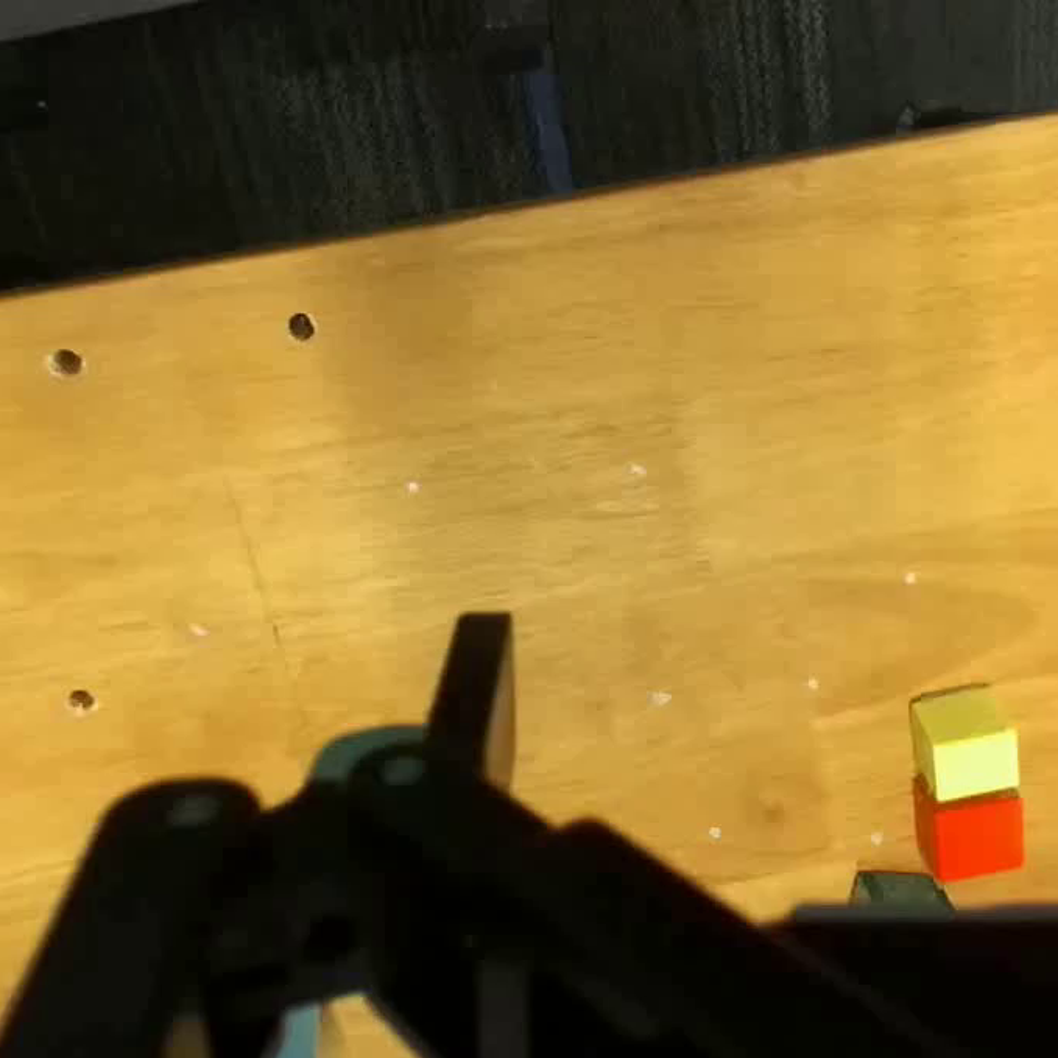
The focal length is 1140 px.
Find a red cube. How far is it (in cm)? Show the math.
Position in the image: (969, 839)
Endpoints: (915, 828), (1022, 828)
Size in the image = 1022 - 915 = 107 px
True size ≈ 4.4 cm
Distance from the camera = focal length · true size / size in the image = 1140 · 4.4 / 107 = 46.9 cm
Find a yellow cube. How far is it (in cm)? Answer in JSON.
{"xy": [966, 747], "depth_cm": 46.8}
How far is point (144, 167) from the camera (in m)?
1.016
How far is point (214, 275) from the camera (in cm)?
39.0
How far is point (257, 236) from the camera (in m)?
1.049
